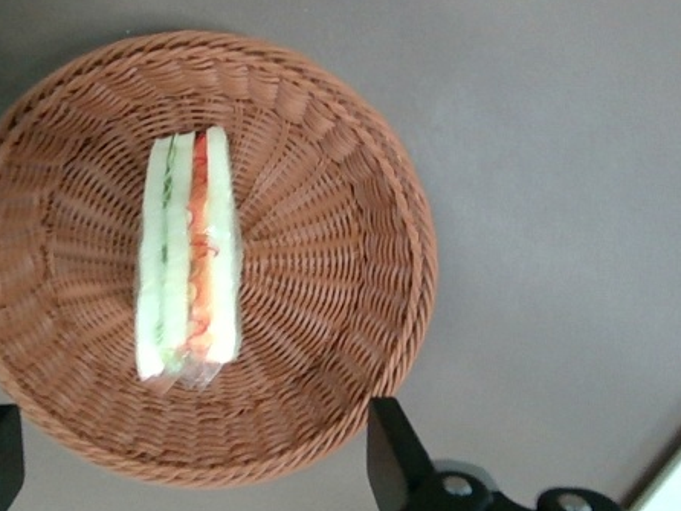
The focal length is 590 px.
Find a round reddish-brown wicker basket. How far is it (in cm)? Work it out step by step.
Position in the image: (338, 290)
Edges: (72, 449), (320, 68)
Size in the image = √((320 - 72)² + (449 - 68)²) = 455 px
Actual size ≈ 29.0 cm
Depth = focal length × actual size / size in the image = 590 × 29.0 / 455 = 37.6 cm
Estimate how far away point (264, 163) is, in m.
0.387
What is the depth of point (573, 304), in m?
0.433
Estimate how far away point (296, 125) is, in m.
0.386
